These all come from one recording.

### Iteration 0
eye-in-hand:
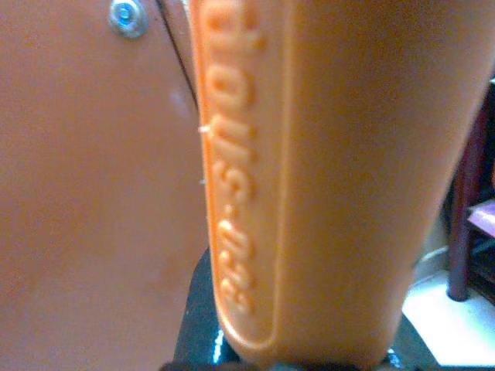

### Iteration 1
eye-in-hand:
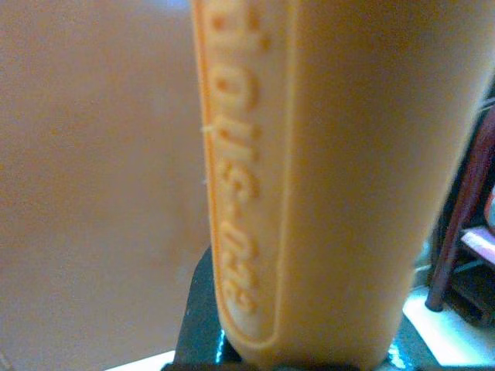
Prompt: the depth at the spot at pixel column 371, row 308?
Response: 60mm.

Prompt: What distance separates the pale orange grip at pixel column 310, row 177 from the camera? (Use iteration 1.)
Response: 51mm.

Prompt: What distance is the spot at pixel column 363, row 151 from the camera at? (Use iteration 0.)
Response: 43mm.

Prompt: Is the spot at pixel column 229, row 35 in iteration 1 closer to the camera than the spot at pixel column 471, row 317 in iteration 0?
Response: Yes.

